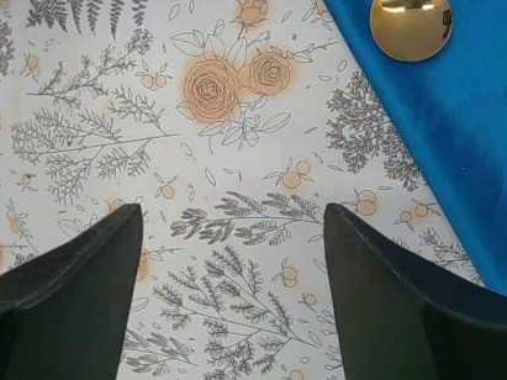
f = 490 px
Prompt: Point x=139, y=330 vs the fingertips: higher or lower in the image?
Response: lower

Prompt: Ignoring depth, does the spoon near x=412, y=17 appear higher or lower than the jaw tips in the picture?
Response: higher

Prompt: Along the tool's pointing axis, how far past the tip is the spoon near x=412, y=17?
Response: 13.2 cm

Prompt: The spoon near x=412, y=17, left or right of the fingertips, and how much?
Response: 9.2 cm to the right

